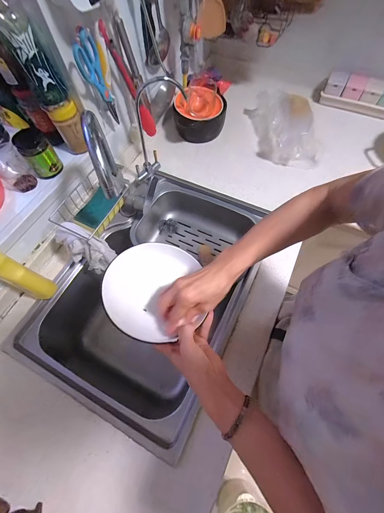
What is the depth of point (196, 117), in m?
0.729
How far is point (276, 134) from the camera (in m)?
0.742
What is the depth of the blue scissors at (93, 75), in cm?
54.5
